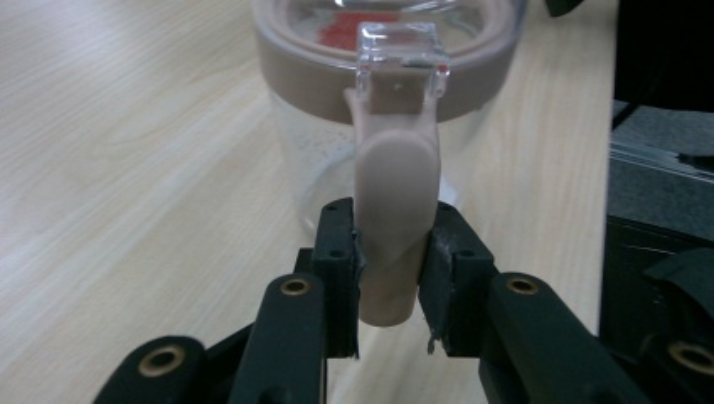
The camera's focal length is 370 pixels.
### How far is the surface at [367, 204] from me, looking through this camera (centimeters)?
8.2

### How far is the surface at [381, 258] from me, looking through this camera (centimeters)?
8.9

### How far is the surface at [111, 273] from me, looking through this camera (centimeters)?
15.6

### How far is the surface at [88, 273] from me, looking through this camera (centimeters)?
15.6

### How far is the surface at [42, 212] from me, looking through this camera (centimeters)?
17.7

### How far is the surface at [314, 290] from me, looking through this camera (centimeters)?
7.0

